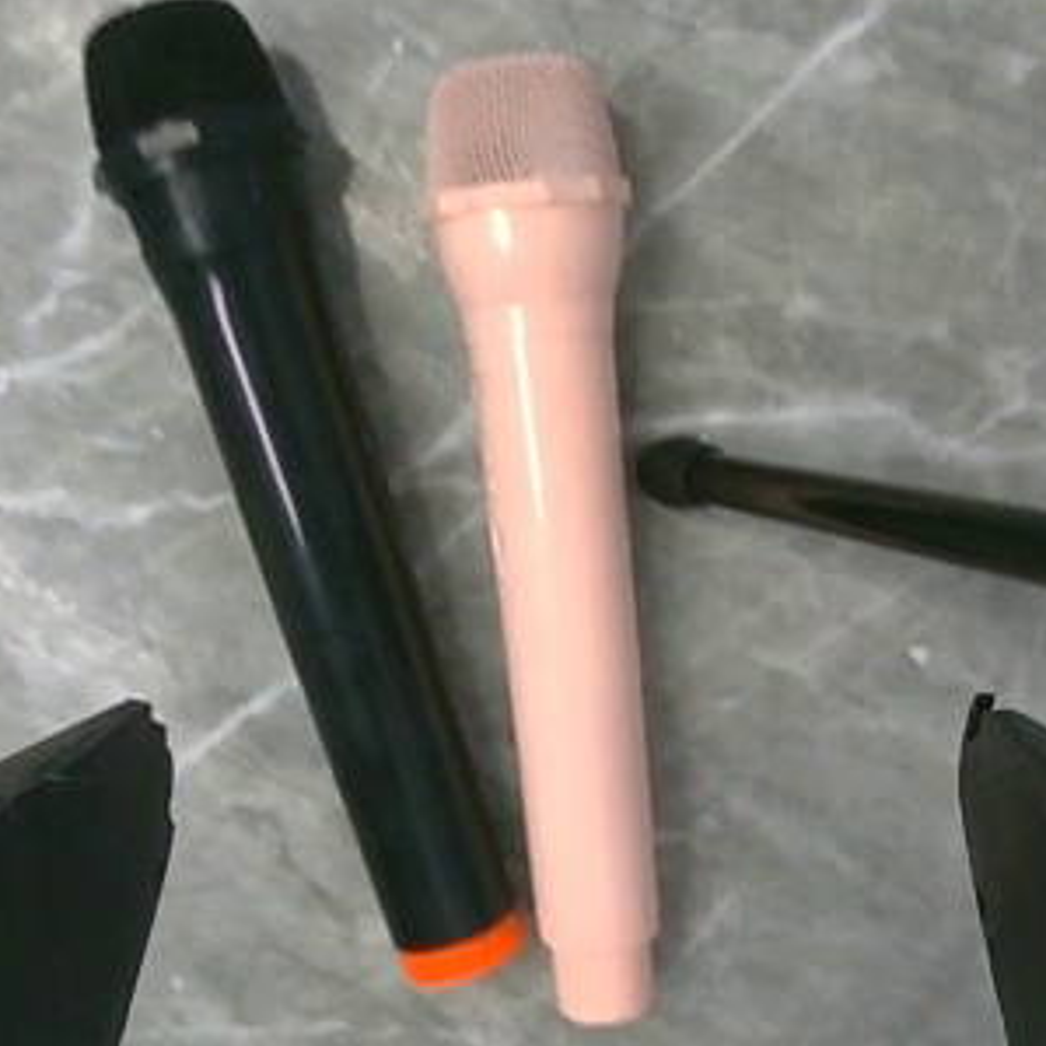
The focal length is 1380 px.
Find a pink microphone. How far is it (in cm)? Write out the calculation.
Position in the image: (554, 540)
Opposite edges: (522, 54), (564, 1015)
Apparent span = sqrt((564 - 522)^2 + (1015 - 54)^2) = 962 px
Real span ≈ 23.3 cm
Depth = focal length * real span / apparent span = 1380 * 23.3 / 962 = 33.4 cm
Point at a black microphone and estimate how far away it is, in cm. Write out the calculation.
Position in the image: (309, 509)
Opposite edges: (141, 4), (509, 957)
Apparent span = sqrt((509 - 141)^2 + (957 - 4)^2) = 1022 px
Real span ≈ 24.0 cm
Depth = focal length * real span / apparent span = 1380 * 24.0 / 1022 = 32.4 cm
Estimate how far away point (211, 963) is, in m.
0.374
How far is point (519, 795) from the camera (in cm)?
36.3
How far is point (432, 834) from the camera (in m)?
0.337
